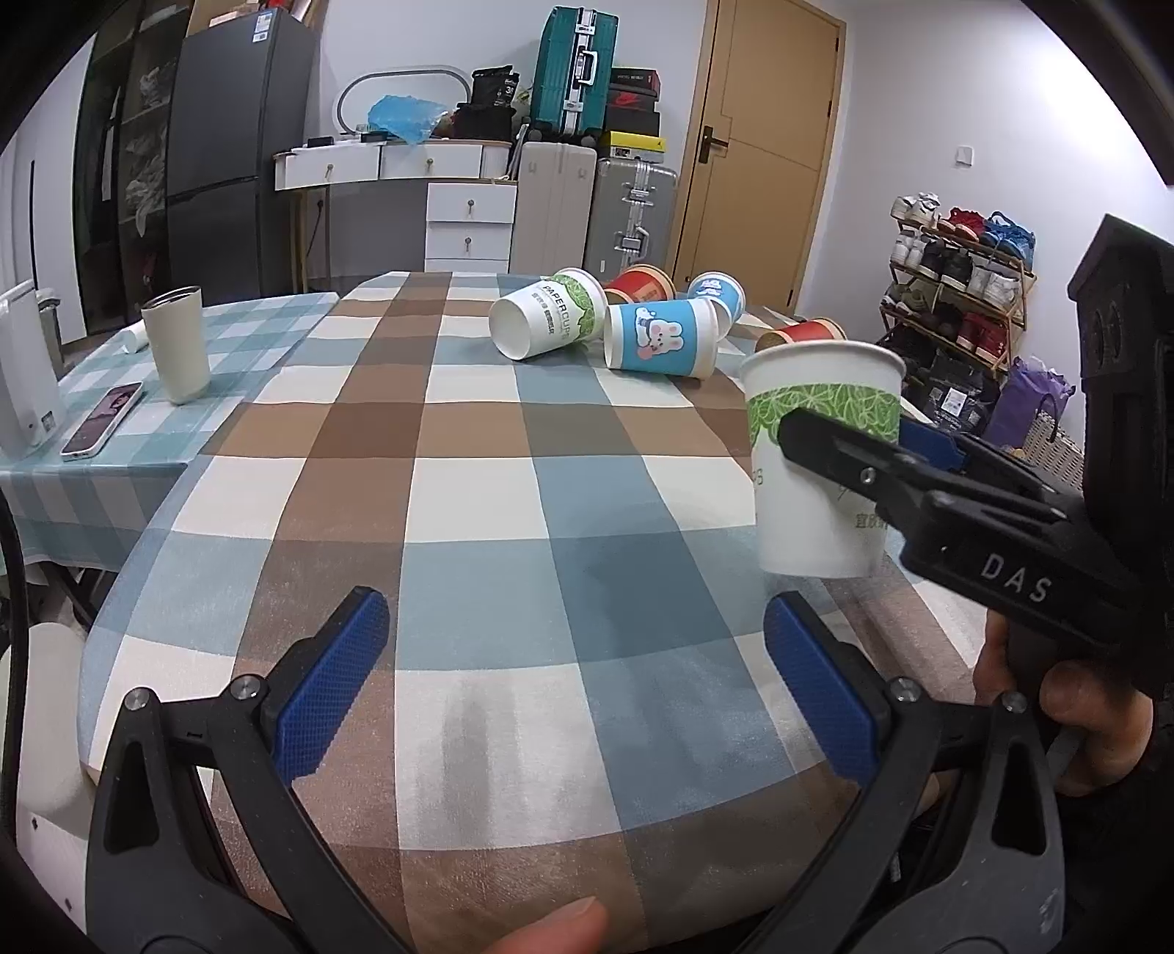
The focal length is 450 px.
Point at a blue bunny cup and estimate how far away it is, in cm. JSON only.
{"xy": [650, 336], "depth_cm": 34.3}
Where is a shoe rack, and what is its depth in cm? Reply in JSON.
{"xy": [902, 319], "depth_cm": 156.5}
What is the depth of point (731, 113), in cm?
180.8
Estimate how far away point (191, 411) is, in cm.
38.6
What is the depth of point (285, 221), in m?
1.50
